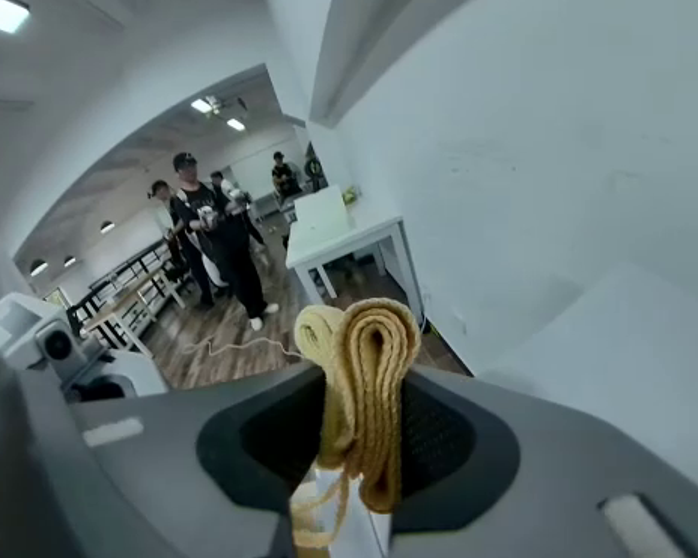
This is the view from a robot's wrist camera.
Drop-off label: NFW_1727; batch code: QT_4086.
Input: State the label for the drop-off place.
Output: The drop-off label is NFW_1727.
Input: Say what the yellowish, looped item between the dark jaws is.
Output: It is a folded piece of woven fabric.
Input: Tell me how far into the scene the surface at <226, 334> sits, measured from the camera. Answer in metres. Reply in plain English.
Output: Seen from the camera, the surface at <226, 334> lies at a depth of 2.35 m.
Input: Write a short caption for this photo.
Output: Gripper holding folded fabric indoors
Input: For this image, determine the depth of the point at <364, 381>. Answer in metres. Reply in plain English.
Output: Along the camera's viewing axis, the point at <364, 381> is 0.08 m out.
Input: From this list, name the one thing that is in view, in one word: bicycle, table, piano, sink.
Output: Table
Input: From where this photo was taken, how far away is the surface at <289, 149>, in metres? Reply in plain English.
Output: The distance from the camera to the surface at <289, 149> is 4.52 m.
